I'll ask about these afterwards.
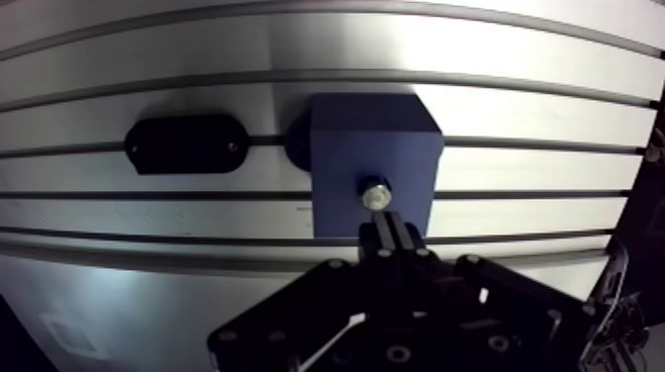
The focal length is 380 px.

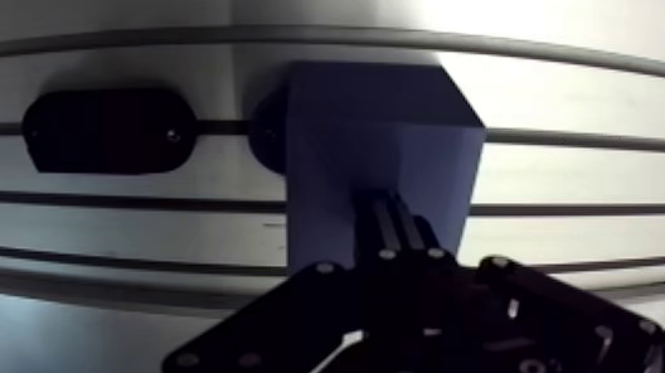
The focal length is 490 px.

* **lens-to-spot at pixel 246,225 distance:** 281 mm
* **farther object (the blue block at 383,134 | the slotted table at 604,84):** The slotted table
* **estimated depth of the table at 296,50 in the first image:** 248 mm
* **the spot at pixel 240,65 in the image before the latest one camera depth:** 254 mm
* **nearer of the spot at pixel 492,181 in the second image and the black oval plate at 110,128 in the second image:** The black oval plate at 110,128 in the second image
